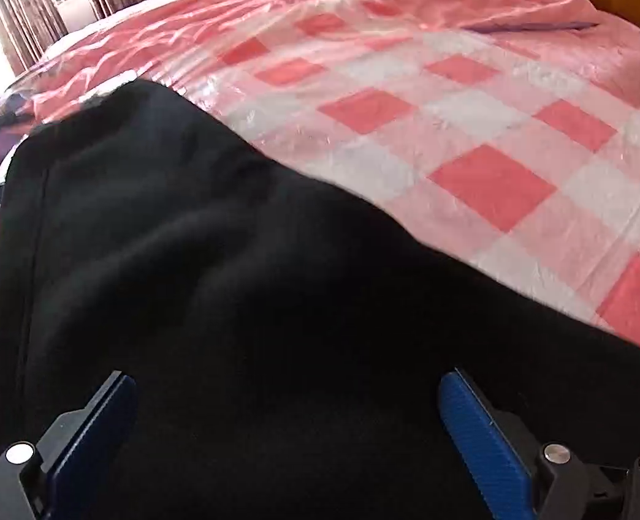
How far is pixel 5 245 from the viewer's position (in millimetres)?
222

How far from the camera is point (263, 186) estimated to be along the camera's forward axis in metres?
0.203

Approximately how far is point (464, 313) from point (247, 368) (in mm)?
83

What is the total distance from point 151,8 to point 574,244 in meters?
1.266

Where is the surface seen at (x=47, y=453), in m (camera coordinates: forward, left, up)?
(0.059, 0.059, -0.043)

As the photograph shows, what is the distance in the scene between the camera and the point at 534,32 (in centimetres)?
65.2

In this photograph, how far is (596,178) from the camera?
0.182 m

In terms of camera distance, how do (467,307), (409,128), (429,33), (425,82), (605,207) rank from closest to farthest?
1. (467,307)
2. (605,207)
3. (409,128)
4. (425,82)
5. (429,33)

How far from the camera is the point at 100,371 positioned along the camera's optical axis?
149 mm

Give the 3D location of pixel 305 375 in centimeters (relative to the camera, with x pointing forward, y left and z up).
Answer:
(13.4, 0.5, -4.2)

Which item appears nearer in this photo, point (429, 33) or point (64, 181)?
point (64, 181)

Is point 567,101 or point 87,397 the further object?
point 567,101

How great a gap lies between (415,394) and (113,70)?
68.9 centimetres

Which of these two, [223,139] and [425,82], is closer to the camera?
[223,139]

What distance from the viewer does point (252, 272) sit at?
163mm

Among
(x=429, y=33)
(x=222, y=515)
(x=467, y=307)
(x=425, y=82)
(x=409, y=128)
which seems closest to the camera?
(x=222, y=515)

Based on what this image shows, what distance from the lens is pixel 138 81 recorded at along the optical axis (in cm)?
33.4

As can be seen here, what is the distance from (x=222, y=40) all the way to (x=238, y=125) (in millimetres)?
251

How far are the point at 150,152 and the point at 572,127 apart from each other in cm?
31.1

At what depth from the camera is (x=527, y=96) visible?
24.8 centimetres

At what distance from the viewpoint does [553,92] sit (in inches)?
9.79

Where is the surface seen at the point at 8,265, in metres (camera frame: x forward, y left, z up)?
(0.207, 0.225, -0.002)

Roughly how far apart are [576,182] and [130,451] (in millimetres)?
264
